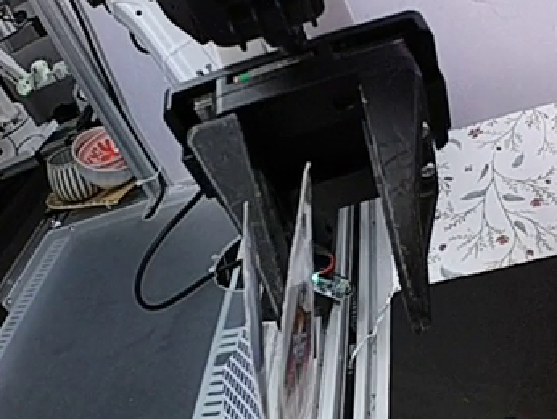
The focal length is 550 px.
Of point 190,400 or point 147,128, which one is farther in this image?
point 147,128

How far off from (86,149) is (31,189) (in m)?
2.858

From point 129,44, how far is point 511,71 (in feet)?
1.633

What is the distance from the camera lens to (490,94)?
667mm

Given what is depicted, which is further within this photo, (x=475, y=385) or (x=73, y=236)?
(x=73, y=236)

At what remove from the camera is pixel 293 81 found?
6.98 inches

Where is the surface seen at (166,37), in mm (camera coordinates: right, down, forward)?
(-101, -154, 472)

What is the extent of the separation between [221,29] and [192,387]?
1.301 feet

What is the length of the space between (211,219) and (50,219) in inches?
15.52

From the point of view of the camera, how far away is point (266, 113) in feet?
0.591

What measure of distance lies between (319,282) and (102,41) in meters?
0.438

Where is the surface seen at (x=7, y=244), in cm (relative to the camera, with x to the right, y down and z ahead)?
(-155.3, 20.3, 288.1)

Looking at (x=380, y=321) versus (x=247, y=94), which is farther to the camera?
(x=380, y=321)

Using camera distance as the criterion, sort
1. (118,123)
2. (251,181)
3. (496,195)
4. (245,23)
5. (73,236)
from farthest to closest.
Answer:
(73,236) > (118,123) > (496,195) > (251,181) > (245,23)

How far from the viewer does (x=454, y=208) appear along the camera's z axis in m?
0.527

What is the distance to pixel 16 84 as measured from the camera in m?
1.161

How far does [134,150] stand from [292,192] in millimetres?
607

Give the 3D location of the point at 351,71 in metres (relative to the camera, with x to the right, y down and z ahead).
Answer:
(0.024, -0.044, 0.172)

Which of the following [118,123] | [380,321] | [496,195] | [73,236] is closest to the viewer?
[380,321]

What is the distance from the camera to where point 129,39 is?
680 mm

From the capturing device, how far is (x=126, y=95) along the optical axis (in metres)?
0.731

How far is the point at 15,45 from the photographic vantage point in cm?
84.3

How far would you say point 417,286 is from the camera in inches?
5.76
